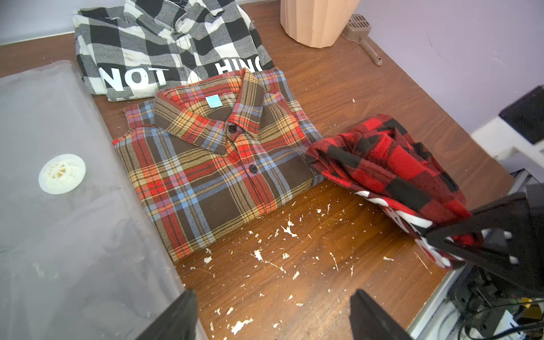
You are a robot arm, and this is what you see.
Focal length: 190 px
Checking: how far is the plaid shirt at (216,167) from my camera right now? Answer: Roughly 274 mm
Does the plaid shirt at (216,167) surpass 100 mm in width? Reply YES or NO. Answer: YES
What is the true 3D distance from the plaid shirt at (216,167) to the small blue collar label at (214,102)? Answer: Roughly 100 mm
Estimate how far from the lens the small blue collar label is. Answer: Roughly 297 mm
